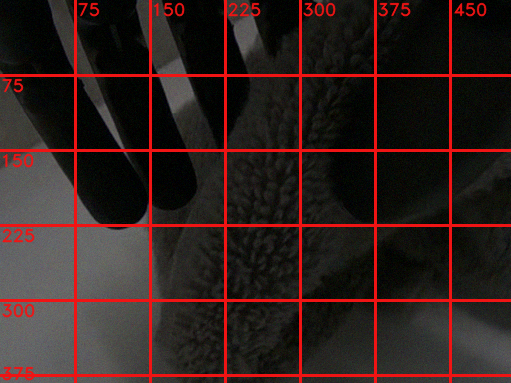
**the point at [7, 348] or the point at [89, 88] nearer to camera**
the point at [7, 348]

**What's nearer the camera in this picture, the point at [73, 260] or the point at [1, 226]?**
the point at [73, 260]

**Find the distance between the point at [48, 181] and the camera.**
48.4 cm

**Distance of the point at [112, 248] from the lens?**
35.7 cm

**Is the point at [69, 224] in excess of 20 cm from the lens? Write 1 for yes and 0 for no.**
1

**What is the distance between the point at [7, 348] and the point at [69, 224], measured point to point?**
11.6 cm

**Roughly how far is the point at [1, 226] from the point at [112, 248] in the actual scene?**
15.2 cm

